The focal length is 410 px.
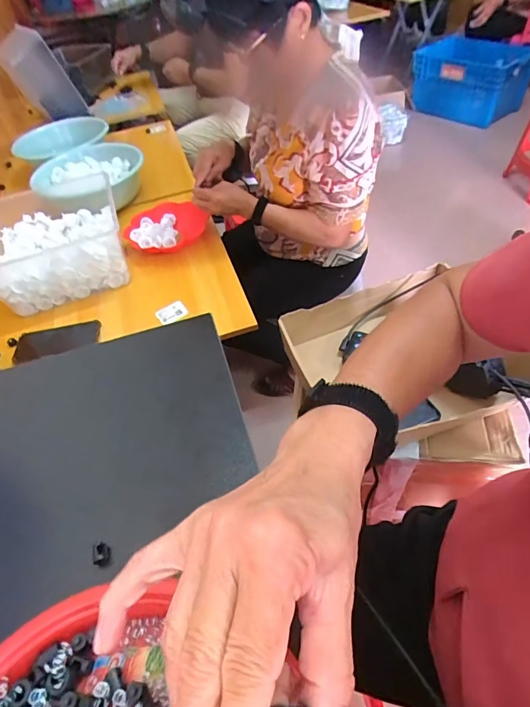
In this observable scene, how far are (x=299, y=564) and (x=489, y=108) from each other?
8.937 ft

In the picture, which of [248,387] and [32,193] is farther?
[248,387]

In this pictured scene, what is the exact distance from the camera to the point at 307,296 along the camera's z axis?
44.97 inches

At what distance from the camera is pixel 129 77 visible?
1.91 m

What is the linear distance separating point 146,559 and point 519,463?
58.0 cm

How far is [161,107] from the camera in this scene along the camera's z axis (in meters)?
1.84

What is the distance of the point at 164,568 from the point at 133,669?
0.402 feet

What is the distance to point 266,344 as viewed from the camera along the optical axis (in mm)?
1162

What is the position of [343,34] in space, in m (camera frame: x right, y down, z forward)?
(0.270, -1.100, 1.424)

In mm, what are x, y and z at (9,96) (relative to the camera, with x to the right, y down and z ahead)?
(-1091, -1098, 1763)

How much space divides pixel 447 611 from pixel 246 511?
0.929 feet

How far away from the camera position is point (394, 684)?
0.43m

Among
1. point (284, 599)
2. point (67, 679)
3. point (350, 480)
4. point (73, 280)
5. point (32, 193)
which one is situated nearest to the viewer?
point (284, 599)

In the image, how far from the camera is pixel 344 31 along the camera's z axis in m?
1.41

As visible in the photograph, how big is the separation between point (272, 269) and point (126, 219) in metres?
0.40

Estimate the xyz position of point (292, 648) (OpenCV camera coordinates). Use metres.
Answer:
(0.012, 0.128, 0.179)

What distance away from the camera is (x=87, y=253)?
0.84 metres

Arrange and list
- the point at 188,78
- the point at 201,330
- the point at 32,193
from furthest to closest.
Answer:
the point at 188,78 > the point at 32,193 > the point at 201,330

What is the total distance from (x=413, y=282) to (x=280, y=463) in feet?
2.07

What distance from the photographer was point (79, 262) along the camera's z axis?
845 mm

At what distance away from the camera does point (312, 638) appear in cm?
16.5

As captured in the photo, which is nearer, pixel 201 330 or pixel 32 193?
pixel 201 330

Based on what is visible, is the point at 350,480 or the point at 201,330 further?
the point at 201,330
